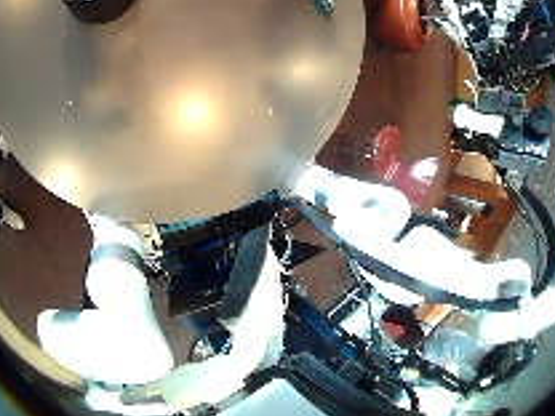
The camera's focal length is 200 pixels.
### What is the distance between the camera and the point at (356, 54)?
Close to 41.1 centimetres.

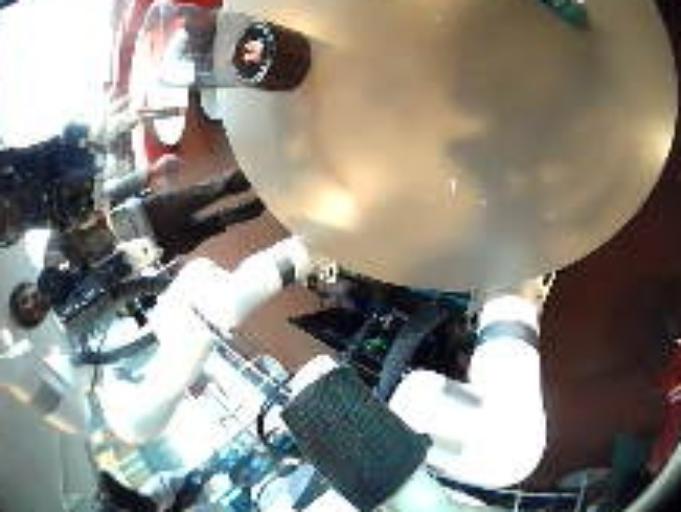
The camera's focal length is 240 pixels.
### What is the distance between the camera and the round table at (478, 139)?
Close to 25.2 centimetres.

